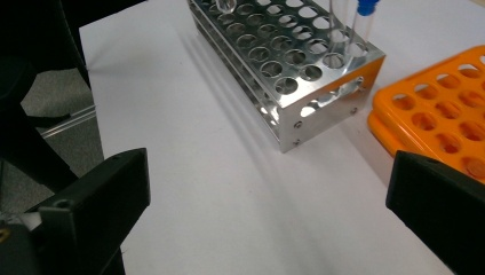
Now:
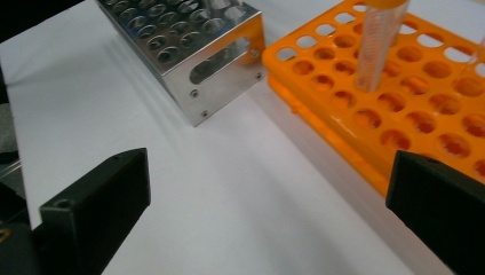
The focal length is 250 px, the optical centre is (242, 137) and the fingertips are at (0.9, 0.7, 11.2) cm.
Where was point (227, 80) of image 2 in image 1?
[327, 113]
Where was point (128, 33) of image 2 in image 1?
[238, 52]
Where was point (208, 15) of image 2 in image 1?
[326, 47]
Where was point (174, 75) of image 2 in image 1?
[291, 109]
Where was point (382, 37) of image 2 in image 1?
out of view
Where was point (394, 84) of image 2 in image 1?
out of view
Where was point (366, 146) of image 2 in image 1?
out of view
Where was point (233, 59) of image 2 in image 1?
[342, 94]
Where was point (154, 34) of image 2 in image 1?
[268, 59]
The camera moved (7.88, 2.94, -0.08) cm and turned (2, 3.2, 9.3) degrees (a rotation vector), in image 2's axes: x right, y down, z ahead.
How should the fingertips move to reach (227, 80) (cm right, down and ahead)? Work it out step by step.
Same point in image 1: (327, 113)
Lens distortion: small
With the camera's turn undone = (327, 113) rotated by (-2, -3.2, -9.3) degrees = (307, 110)
Shift in x = 307 − 227 = 80 px
Pixels from centre = 307 − 242 = 65 px
Depth = (focal length × move right − pixels from centre × move ahead) ÷ shift = (250 × 7.88 − 65 × (-0.08)) ÷ 80 = (1970 − (-5.2)) ÷ 80 = 1975.2 ÷ 80 = 24.7 cm
Right of the camera = (x − centre x) × depth ÷ focal length = (227 − 242) × 24.7 ÷ 250 = -1.5 cm
Down from the camera = (y − centre y) × depth ÷ focal length = (80 − 137) × 24.7 ÷ 250 = -5.6 cm
Offset = (right, down, depth) − fingertips = (-1.5, -5.6, 24.7) − (0.9, 0.7, 11.2) = (-2.4, -6.3, 13.5) cm
Between the fingers? no
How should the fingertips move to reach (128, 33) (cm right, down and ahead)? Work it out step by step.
Same point in image 1: (238, 52)
Lens distortion: small
With the camera's turn undone = (238, 52) rotated by (-2, -3.2, -9.3) degrees = (211, 64)
Shift in x = 211 − 128 = 83 px
Pixels from centre = 211 − 242 = -31 px
Depth = (focal length × move right − pixels from centre × move ahead) ÷ shift = (250 × 7.88 − (-31) × (-0.08)) ÷ 83 = (1970 − 2.48) ÷ 83 = 1967.52 ÷ 83 = 23.7 cm
Right of the camera = (x − centre x) × depth ÷ focal length = (128 − 242) × 23.7 ÷ 250 = -10.8 cm
Down from the camera = (y − centre y) × depth ÷ focal length = (33 − 137) × 23.7 ÷ 250 = -9.9 cm
Offset = (right, down, depth) − fingertips = (-10.8, -9.9, 23.7) − (0.9, 0.7, 11.2) = (-11.7, -10.6, 12.5) cm
Between the fingers? no
